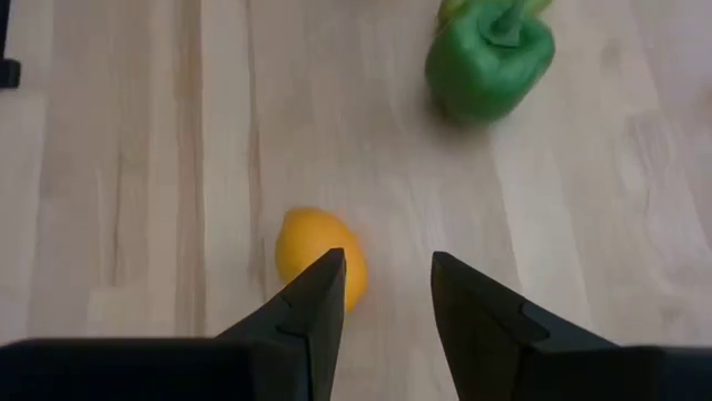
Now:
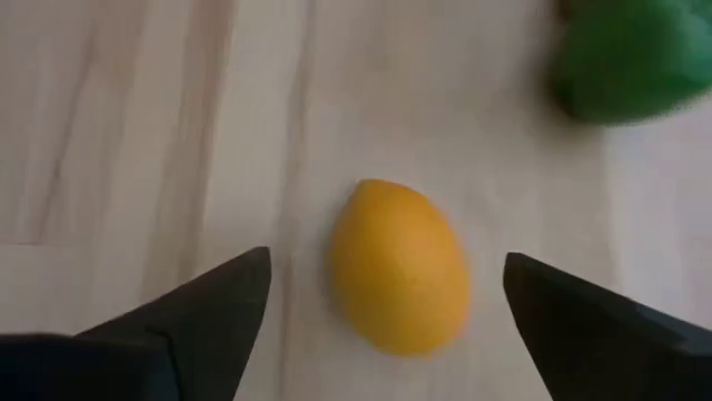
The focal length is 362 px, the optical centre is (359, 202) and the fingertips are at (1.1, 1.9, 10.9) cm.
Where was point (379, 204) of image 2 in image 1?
[300, 225]
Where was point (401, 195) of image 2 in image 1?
[313, 216]
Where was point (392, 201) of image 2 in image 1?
[307, 221]
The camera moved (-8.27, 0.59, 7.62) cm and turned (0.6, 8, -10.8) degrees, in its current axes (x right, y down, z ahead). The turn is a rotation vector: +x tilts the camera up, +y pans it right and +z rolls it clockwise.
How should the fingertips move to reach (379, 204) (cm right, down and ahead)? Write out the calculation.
In image 1: (300, 225)
Lens distortion: small
With the camera's turn undone = (300, 225) rotated by (-0.6, -8, 10.8) degrees = (243, 213)
Parallax in x = 243 − 379 = -136 px
Pixels from centre = 243 − 359 = -116 px
Depth = (focal length × move right − pixels from centre × move ahead) ÷ parallax = (362 × (-8.27) − (-116) × 7.62) ÷ (-136) = (-2993.74 − (-883.92)) ÷ (-136) = -2109.82 ÷ (-136) = 15.5 cm
Right of the camera = (x − centre x) × depth ÷ focal length = (379 − 359) × 15.5 ÷ 362 = 0.9 cm
Down from the camera = (y − centre y) × depth ÷ focal length = (204 − 202) × 15.5 ÷ 362 = 0.1 cm
Offset = (right, down, depth) − fingertips = (0.9, 0.1, 15.5) − (1.1, 1.9, 10.9) = (-0.2, -1.8, 4.6) cm
If I closed now, would that point be between the fingertips? no
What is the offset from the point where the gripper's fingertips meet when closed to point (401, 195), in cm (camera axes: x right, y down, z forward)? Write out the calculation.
In image 1: (313, 216)
Lens distortion: small
With the camera's turn undone = (313, 216) rotated by (-0.6, -8, 10.8) degrees = (258, 206)
Parallax in x = 258 − 401 = -143 px
Pixels from centre = 258 − 359 = -101 px
Depth = (focal length × move right − pixels from centre × move ahead) ÷ parallax = (362 × (-8.27) − (-101) × 7.62) ÷ (-143) = (-2993.74 − (-769.62)) ÷ (-143) = -2224.12 ÷ (-143) = 15.6 cm
Right of the camera = (x − centre x) × depth ÷ focal length = (401 − 359) × 15.6 ÷ 362 = 1.8 cm
Down from the camera = (y − centre y) × depth ÷ focal length = (195 − 202) × 15.6 ÷ 362 = -0.3 cm
Offset = (right, down, depth) − fingertips = (1.8, -0.3, 15.6) − (1.1, 1.9, 10.9) = (0.7, -2.2, 4.7) cm
If I closed now, would that point be between the fingertips? no
